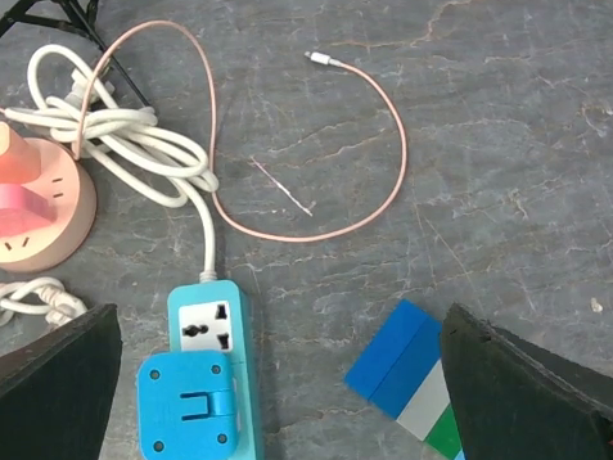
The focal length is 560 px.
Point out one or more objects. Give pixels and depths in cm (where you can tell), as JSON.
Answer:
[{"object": "bundled white cord", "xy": [127, 136]}, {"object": "thin pink cable", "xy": [382, 208]}, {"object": "bright blue square plug", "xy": [188, 406], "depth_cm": 31.3}]

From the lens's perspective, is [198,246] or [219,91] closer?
[198,246]

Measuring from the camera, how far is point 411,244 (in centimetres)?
39.4

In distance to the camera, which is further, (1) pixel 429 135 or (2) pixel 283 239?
(1) pixel 429 135

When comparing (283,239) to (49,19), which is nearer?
(283,239)

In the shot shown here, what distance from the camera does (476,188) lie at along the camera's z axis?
0.406m

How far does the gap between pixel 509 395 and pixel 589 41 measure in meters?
0.421

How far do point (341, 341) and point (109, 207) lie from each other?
0.204m

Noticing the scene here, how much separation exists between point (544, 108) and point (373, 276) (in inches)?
7.21

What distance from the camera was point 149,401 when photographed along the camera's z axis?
0.309 m

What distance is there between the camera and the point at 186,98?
1.488ft

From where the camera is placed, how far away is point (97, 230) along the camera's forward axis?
1.374ft

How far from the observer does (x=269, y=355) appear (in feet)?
1.230

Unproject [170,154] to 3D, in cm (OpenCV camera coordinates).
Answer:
(-9.7, -5.3, 39.3)

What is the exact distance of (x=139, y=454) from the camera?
35.9 centimetres

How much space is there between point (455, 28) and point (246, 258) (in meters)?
0.250

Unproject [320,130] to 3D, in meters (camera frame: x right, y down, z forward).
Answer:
(0.010, -0.076, 0.433)

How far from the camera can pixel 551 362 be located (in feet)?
0.334
